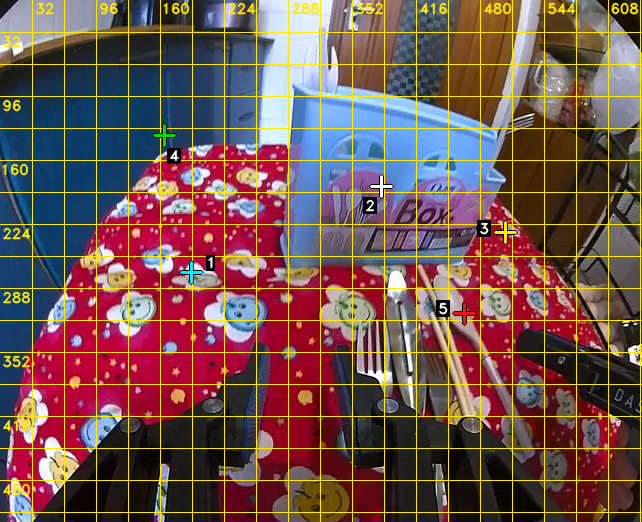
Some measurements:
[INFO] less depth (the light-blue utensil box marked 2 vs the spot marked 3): The light-blue utensil box marked 2.
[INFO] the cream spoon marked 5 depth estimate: 20.5 centimeters.
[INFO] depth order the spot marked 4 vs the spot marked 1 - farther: The spot marked 4.
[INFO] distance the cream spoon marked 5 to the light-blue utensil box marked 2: 12.1 centimeters.
